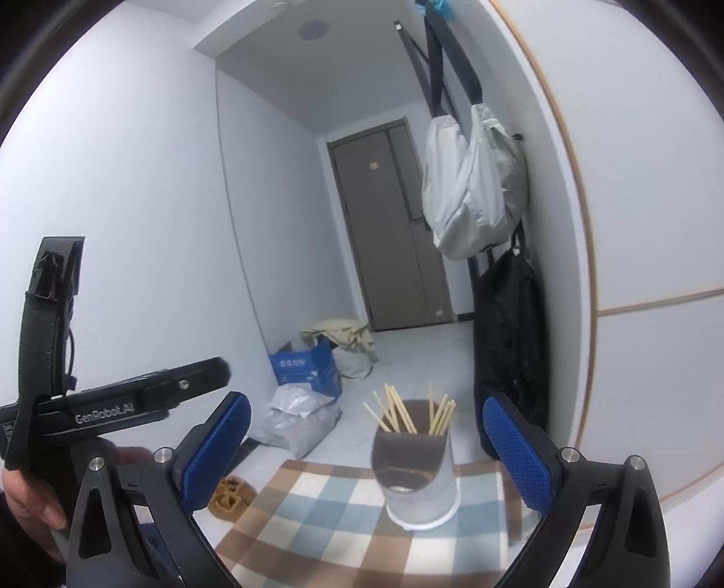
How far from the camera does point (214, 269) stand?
4.034ft

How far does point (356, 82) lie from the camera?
2172 millimetres

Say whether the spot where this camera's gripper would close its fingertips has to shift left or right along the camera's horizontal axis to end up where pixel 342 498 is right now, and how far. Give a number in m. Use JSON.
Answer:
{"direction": "left", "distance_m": 0.046}

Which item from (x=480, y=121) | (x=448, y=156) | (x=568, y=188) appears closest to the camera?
(x=568, y=188)

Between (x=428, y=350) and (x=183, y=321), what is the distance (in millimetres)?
1660

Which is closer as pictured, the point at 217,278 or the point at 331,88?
the point at 217,278

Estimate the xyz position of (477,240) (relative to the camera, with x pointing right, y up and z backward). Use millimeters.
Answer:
(181, 119, -425)

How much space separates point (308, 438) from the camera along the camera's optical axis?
46.10 inches

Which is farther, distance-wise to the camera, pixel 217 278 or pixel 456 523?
pixel 217 278

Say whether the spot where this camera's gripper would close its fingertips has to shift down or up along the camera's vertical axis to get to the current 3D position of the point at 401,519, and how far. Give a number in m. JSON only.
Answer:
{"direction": "down", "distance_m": 0.265}

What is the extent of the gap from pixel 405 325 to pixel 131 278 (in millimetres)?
2378

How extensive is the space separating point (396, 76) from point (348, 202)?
1.481 meters

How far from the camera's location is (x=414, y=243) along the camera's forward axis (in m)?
2.515

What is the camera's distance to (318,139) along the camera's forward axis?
243.7cm

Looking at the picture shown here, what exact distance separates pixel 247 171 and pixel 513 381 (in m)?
1.797

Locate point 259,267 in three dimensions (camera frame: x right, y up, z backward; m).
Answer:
(-0.646, 0.265, -1.558)

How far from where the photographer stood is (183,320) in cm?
102.7

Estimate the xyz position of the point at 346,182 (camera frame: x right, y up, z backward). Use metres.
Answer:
(-0.207, 1.282, -2.537)

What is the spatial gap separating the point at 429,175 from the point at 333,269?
1.960m

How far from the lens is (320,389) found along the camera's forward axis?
1.484 m

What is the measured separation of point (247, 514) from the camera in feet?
1.253

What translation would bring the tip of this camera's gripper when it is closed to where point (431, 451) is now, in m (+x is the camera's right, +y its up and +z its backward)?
(0.082, -0.147, -0.201)

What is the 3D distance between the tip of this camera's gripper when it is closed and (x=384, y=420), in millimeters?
286

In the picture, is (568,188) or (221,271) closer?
(568,188)

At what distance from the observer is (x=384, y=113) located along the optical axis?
221.3cm

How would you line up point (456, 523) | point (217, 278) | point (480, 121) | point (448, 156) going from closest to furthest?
1. point (456, 523)
2. point (480, 121)
3. point (448, 156)
4. point (217, 278)

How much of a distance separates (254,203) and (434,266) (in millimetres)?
1657
